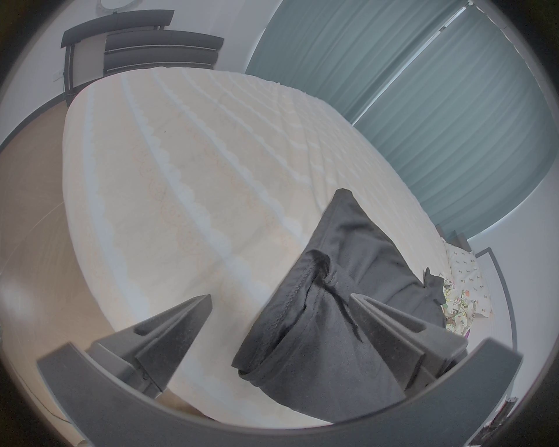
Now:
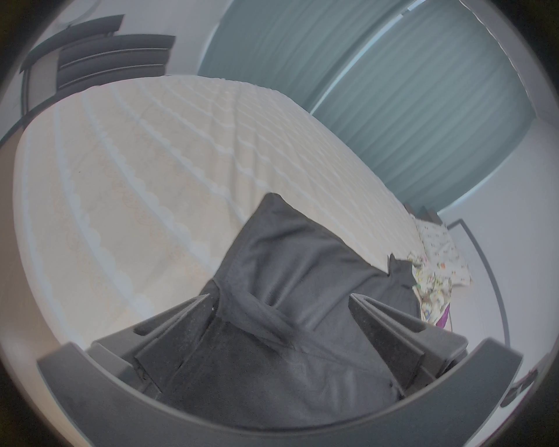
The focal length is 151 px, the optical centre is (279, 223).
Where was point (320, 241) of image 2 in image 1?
[377, 241]
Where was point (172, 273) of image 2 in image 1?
[269, 241]
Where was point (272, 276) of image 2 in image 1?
[349, 259]
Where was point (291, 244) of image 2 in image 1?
[359, 236]
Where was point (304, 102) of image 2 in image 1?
[345, 115]
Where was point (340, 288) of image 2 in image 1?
[391, 286]
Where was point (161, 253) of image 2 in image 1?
[258, 221]
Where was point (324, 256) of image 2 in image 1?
[382, 253]
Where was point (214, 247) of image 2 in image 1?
[303, 225]
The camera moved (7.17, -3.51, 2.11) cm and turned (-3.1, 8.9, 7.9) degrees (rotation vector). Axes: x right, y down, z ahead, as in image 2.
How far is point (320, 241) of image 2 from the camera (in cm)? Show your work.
In image 1: (377, 241)
Lens distortion: too large to triangulate
Depth ≈ 24.1 cm
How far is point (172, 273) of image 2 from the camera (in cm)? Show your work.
In image 1: (269, 241)
Lens distortion: too large to triangulate
Depth ≈ 12.1 cm
